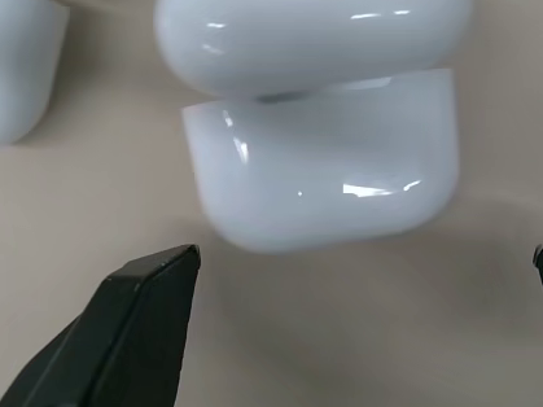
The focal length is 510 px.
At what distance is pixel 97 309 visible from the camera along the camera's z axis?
72 millimetres

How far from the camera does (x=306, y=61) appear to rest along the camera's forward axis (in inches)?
3.12

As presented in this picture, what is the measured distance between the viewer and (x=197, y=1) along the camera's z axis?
3.10 inches

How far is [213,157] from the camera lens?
0.091 metres

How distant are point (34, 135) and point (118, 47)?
24mm

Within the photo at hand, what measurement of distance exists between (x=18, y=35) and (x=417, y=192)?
73 mm

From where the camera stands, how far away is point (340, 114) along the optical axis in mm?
88

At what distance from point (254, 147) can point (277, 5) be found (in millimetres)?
23

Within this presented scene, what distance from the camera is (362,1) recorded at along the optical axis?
0.076 meters

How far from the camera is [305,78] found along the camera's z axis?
0.082 metres

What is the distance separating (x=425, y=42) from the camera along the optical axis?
79mm

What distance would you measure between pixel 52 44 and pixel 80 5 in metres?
0.012

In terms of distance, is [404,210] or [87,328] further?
[404,210]

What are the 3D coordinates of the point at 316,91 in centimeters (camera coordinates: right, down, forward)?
(0.8, -1.9, 8.8)

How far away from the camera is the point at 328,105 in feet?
0.290

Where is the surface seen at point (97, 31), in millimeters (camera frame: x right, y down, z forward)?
(-33, -33, 102)

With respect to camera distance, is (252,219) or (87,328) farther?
(252,219)

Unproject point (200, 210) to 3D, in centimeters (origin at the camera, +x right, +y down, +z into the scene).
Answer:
(-1.4, 0.2, 10.4)

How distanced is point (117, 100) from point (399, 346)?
0.246 ft

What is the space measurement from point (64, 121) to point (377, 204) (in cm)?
6.3
